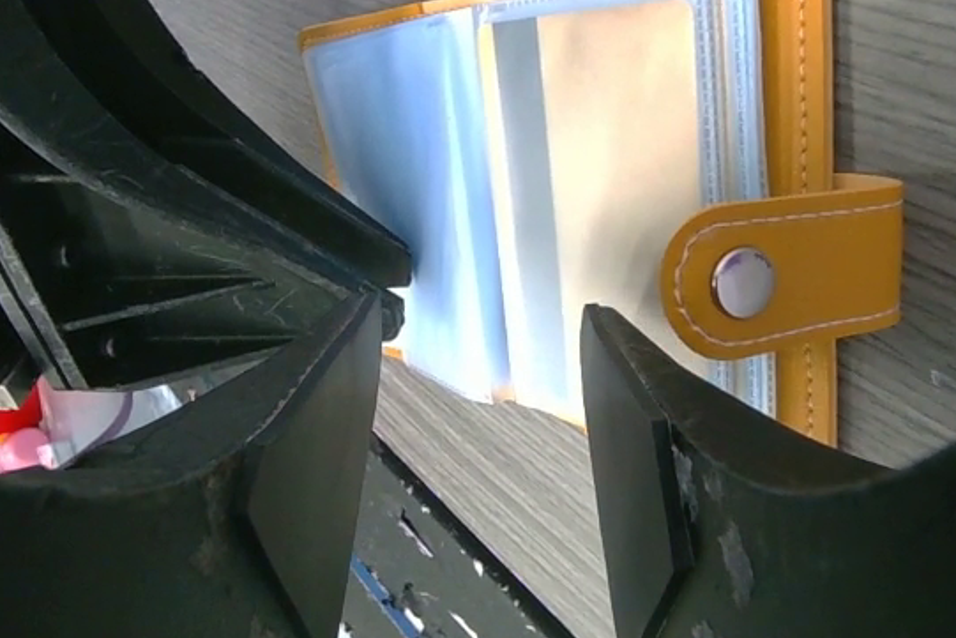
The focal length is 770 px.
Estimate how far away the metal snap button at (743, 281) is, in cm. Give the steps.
Physical span ~ 1.0 cm
Edges: (740, 317), (747, 248)
Span in pixels = sqrt((747 - 740)**2 + (317 - 248)**2) = 69 px
Distance = focal length * physical span / span in pixels = 770 * 1.0 / 69 = 11.2 cm
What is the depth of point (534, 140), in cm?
16.4
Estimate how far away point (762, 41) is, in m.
0.13
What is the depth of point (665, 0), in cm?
13.3
